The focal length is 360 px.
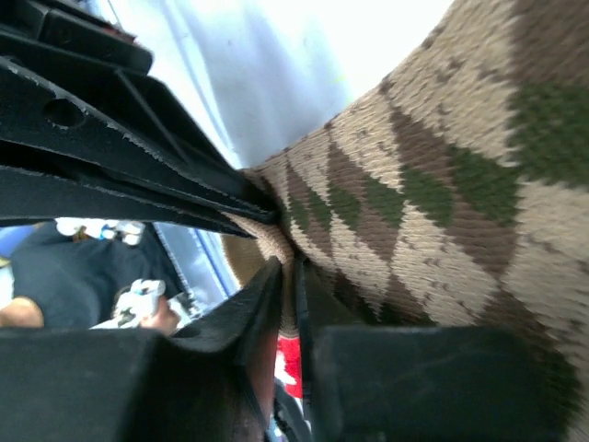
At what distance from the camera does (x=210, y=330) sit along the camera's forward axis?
0.250 ft

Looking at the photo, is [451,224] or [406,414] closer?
[406,414]

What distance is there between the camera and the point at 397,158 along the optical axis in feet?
0.252

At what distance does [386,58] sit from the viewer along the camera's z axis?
3.06 inches

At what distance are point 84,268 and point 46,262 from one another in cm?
9.6

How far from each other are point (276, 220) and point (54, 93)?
0.272ft

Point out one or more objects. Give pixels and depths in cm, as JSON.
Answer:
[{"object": "sock", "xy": [442, 184], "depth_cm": 6.8}]

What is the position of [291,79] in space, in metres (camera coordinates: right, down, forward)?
(-0.003, -0.043, 0.112)

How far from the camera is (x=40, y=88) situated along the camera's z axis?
94mm

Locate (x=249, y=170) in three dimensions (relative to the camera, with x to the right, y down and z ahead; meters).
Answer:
(-0.022, -0.021, 0.154)

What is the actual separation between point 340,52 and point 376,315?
0.242ft

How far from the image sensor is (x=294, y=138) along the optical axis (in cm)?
12.7

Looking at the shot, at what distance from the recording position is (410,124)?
2.77 inches

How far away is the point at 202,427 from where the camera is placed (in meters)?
0.063

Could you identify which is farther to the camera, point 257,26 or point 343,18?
point 257,26

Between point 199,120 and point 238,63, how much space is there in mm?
83

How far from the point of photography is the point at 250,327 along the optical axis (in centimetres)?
8.7

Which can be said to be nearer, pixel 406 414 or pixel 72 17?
pixel 406 414
